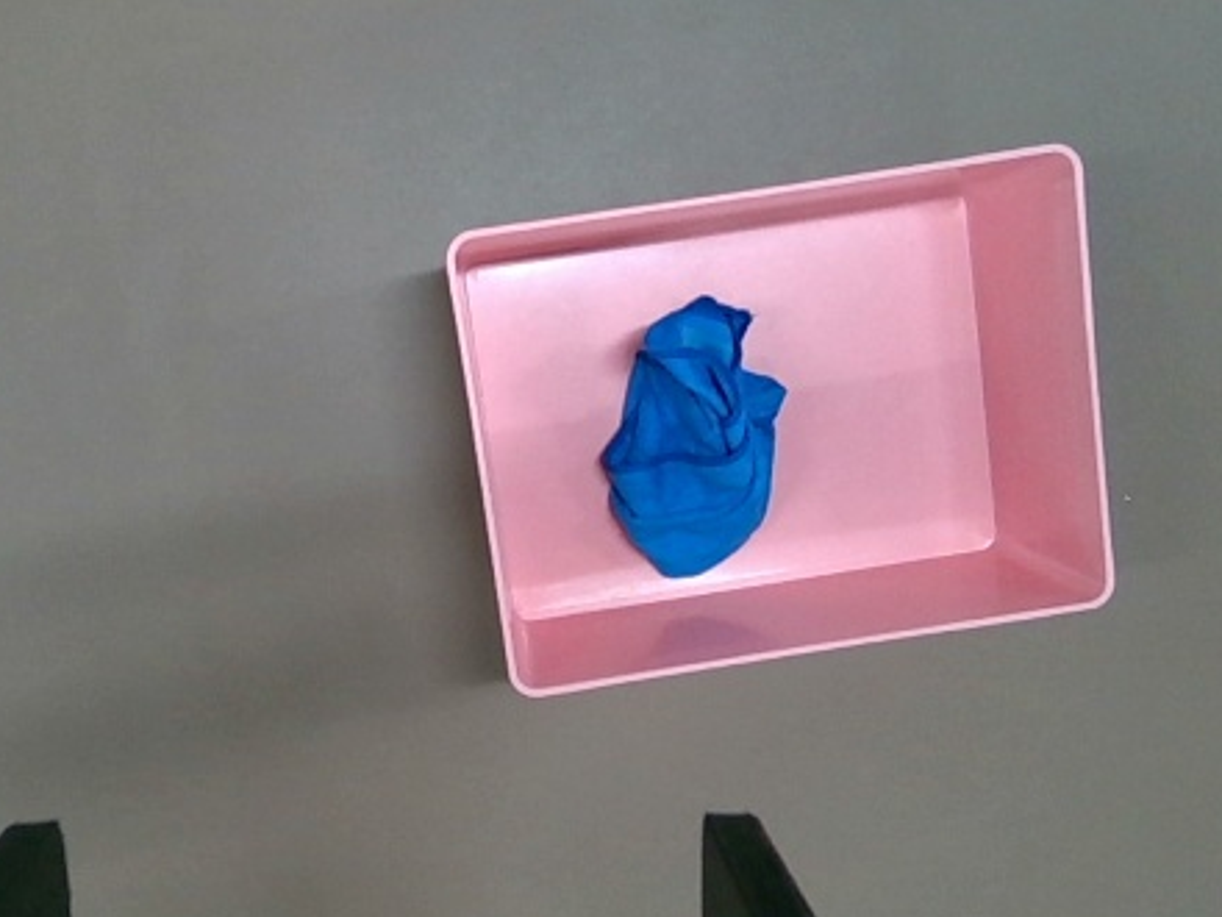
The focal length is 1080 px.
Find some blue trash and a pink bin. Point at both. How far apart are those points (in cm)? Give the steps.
Blue trash: pixel (692, 445), depth ~ 61.7 cm
Pink bin: pixel (781, 640), depth ~ 58.1 cm
Offset in the image plane ~ 11.3 cm
Depth offset = 61.7 - 58.1 = 3.6 cm
Straight-line distance = sqrt(offset in the image plane**2 + depth offset**2) = sqrt(11.3**2 + 3.6**2) = 11.9 cm
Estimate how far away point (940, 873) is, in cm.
68.1
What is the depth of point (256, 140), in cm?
61.5
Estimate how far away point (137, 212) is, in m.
0.619
